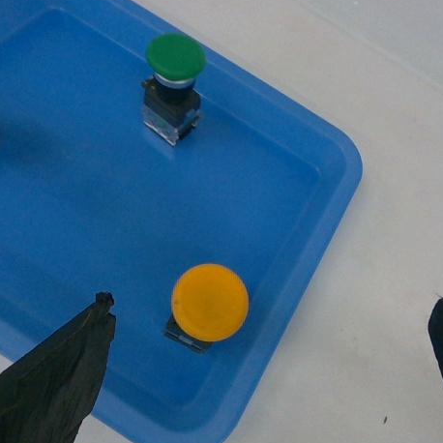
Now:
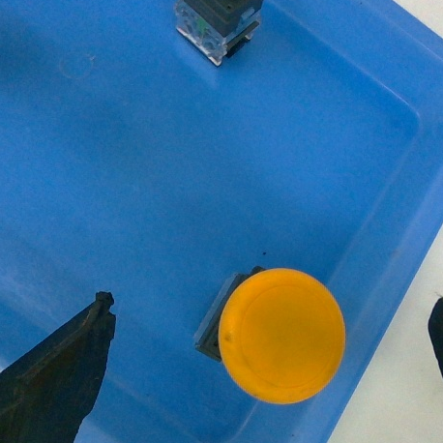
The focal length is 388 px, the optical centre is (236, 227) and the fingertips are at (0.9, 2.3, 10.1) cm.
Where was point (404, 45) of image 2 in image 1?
[299, 125]
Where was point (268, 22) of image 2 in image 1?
[209, 114]
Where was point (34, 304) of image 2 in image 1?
[49, 313]
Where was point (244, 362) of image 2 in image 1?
[186, 315]
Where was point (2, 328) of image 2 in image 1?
[28, 326]
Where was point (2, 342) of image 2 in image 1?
[29, 332]
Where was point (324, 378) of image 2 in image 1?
[236, 324]
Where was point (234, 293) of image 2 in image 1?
[179, 279]
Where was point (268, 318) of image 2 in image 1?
[200, 290]
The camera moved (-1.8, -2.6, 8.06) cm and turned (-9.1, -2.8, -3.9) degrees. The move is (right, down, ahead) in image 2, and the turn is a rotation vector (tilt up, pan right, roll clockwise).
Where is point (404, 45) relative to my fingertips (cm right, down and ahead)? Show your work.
Same point in image 1: (299, 125)
Lens distortion: small
Corrected for the turn = (299, 125) rotated by (9.1, 2.8, 3.9) degrees = (332, 60)
Disparity in x = 332 - 404 = -72 px
Pixels from centre = 332 - 236 = 96 px
Depth = (focal length * move right - pixels from centre * move ahead) / disparity = (388 * (-1.8) - 96 * 8.06) / (-72) = (-698.4 - 773.76) / (-72) = -1472.16 / (-72) = 20.4 cm
Right of the camera: about 9.0 cm
Down from the camera: about -9.7 cm
Offset = (right, down, depth) - fingertips = (9.0, -9.7, 20.4) - (0.9, 2.3, 10.1) = (8.1, -12.0, 10.3) cm
Would the fingertips close on that exact spot? no
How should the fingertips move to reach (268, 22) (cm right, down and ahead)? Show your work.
Same point in image 1: (209, 114)
Lens distortion: small
Corrected for the turn = (209, 114) rotated by (9.1, 2.8, 3.9) degrees = (237, 43)
Disparity in x = 237 - 268 = -31 px
Pixels from centre = 237 - 236 = 1 px
Depth = (focal length * move right - pixels from centre * move ahead) / disparity = (388 * (-1.8) - 1 * 8.06) / (-31) = (-698.4 - 8.06) / (-31) = -706.46 / (-31) = 22.8 cm
Right of the camera: about 1.9 cm
Down from the camera: about -12.2 cm
Offset = (right, down, depth) - fingertips = (1.9, -12.2, 22.8) - (0.9, 2.3, 10.1) = (1.0, -14.5, 12.7) cm
Would the fingertips close on that exact spot? no
